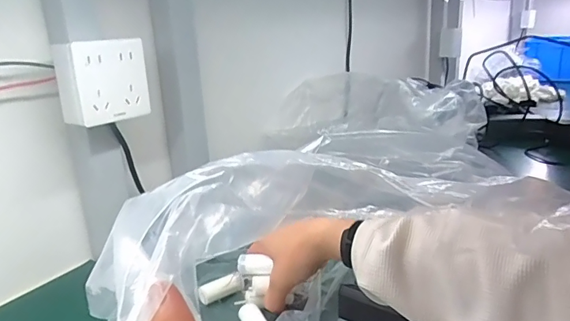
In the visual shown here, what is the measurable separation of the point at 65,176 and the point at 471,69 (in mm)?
1756

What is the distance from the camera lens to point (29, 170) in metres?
0.558

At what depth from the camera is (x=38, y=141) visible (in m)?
0.555

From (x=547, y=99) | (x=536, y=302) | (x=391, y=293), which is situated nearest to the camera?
(x=536, y=302)

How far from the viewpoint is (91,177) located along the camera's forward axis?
0.556 m

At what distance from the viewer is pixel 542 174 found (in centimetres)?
90.2

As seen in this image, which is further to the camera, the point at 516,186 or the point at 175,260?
the point at 516,186

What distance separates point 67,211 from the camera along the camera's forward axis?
23.03 inches

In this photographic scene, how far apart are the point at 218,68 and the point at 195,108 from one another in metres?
0.397

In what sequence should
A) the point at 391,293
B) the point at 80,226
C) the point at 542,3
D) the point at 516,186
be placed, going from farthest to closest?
the point at 542,3, the point at 80,226, the point at 391,293, the point at 516,186

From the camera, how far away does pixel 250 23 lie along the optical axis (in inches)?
38.39

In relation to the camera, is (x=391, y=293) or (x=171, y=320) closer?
(x=171, y=320)

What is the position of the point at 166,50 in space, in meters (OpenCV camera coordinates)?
(-0.161, -0.150, 0.626)

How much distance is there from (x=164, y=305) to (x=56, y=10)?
1.529ft

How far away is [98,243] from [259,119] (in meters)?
0.587

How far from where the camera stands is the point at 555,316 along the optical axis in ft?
0.828

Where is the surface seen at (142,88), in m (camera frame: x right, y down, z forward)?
(-0.166, -0.084, 0.536)

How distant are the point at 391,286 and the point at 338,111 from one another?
0.686m

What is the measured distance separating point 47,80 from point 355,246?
14.53 inches

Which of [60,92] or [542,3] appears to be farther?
[542,3]

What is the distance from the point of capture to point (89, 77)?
48.2 cm

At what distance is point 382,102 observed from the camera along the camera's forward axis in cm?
91.3

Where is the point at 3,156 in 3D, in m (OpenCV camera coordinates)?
(-0.332, -0.005, 0.542)
